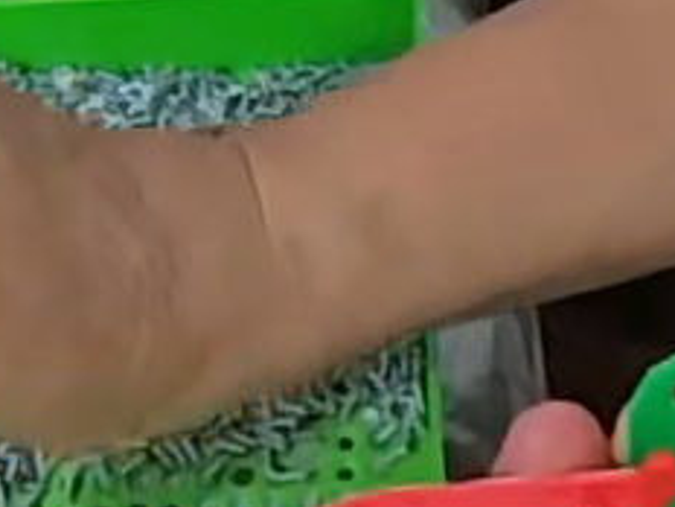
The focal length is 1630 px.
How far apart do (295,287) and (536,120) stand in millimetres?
46

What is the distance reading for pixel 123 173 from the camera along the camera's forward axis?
24.1 cm

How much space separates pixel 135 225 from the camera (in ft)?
0.77

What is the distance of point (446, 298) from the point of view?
0.26 m

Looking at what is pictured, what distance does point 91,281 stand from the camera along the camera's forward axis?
228mm

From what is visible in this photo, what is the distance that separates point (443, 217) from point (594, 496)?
0.161ft

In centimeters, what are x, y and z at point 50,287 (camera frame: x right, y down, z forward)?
(-3.9, 0.4, 22.3)

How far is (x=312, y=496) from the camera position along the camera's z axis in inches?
13.07

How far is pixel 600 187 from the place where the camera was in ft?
0.86

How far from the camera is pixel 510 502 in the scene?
0.797ft

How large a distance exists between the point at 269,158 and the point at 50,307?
5.1cm

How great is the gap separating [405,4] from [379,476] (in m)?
0.11

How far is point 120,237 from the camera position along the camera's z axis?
233 mm

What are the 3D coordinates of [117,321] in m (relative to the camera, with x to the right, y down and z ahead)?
(-0.031, 0.010, 0.231)

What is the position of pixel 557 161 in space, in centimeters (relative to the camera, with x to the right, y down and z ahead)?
(3.5, -1.5, 25.8)

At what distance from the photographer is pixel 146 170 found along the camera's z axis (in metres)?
0.25
